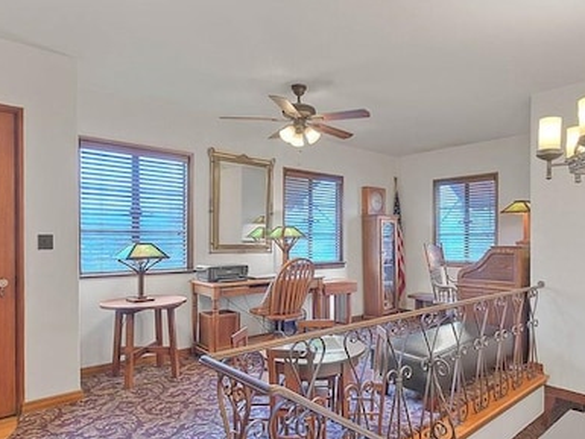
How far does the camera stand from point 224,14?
9.35 ft

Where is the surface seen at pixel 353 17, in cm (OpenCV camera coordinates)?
(39, -123, 277)

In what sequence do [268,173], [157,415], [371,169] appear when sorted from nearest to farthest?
1. [157,415]
2. [268,173]
3. [371,169]

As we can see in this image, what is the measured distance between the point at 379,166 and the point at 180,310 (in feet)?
12.6

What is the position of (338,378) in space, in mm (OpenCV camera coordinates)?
(285, 987, 2592)

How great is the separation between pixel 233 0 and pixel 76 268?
226 centimetres

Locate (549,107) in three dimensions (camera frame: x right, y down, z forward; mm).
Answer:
(2374, -1039, 3817)

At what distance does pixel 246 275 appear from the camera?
196 inches

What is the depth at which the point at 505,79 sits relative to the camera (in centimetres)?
363

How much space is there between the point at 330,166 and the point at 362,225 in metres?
1.06

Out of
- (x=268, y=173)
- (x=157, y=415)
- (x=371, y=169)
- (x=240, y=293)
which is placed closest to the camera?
(x=157, y=415)

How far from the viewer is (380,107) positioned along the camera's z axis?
179 inches

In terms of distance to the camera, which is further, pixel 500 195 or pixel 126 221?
pixel 500 195

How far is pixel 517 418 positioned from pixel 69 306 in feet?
12.0

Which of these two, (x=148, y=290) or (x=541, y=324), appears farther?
(x=148, y=290)

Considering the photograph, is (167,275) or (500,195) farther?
(500,195)

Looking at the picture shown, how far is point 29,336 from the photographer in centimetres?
335

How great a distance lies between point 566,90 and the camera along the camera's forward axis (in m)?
3.68

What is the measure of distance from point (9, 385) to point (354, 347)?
2.45 meters

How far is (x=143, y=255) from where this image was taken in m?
4.04

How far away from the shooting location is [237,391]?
1.77 meters

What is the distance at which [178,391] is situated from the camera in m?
3.63

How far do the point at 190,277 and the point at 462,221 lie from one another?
3.90 metres
